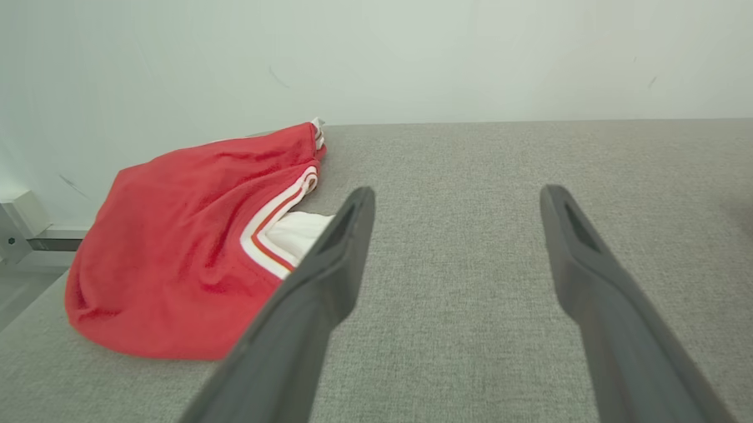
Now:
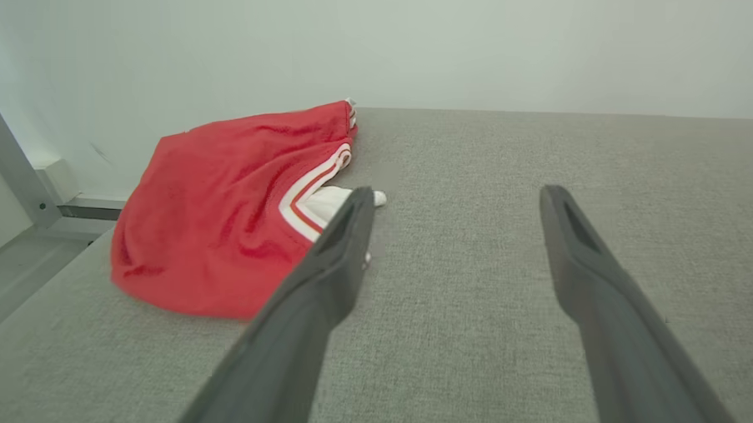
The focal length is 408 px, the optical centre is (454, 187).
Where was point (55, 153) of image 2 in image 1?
[22, 185]
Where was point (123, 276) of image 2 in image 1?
[79, 320]
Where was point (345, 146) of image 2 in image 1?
[311, 170]
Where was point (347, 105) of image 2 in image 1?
[312, 126]
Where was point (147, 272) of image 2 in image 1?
[103, 314]
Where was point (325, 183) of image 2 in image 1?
[291, 209]
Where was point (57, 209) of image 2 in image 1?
[28, 243]
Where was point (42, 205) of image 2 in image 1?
[10, 239]
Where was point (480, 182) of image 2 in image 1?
[450, 199]
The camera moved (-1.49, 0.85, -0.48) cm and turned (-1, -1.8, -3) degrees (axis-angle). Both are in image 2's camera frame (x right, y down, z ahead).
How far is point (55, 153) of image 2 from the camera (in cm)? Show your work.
Same point in image 1: (22, 185)
Lens distortion: too large to triangulate
Estimated depth ~ 80.4 cm
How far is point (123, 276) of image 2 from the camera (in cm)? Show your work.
Same point in image 1: (79, 320)
Lens distortion: too large to triangulate
Estimated depth ~ 23.9 cm
